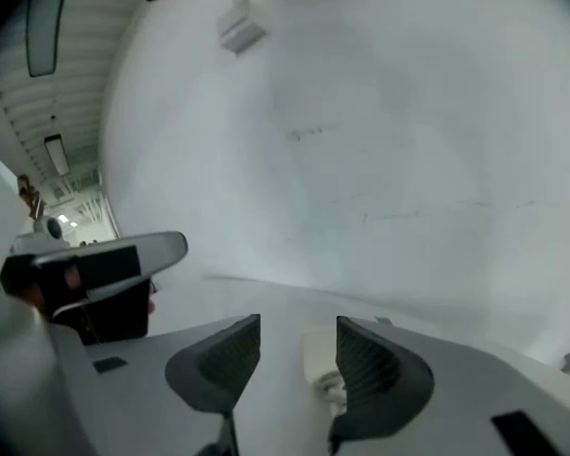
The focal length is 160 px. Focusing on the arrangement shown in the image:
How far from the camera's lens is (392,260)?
0.24 metres

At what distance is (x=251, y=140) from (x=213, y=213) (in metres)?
0.23

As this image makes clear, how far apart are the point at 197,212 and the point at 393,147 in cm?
52.3

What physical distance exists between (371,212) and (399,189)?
0.175 ft

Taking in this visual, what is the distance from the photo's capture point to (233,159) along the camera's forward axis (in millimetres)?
338

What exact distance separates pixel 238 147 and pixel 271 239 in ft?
0.68

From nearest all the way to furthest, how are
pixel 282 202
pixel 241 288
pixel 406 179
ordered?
pixel 406 179 → pixel 282 202 → pixel 241 288

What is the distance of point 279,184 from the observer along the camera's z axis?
301mm

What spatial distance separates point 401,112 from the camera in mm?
162

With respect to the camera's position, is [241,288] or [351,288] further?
[241,288]

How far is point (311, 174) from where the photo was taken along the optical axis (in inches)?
10.35

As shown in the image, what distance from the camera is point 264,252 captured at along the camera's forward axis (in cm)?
38.8

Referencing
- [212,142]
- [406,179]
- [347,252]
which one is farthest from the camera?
[212,142]

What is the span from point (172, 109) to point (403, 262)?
71.4 cm

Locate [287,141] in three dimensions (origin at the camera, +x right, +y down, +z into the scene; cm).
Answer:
(0.2, -14.7, 26.4)

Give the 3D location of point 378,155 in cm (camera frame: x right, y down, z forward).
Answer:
(12.9, -10.4, 20.0)

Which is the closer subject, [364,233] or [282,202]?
[364,233]

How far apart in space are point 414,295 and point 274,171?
0.35 meters

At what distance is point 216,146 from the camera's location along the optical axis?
351 mm

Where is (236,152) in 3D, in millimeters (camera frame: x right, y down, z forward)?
(-105, -159, 329)

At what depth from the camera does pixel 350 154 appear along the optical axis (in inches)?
8.66

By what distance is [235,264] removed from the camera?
47.4 cm

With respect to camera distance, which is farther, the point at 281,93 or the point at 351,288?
the point at 351,288
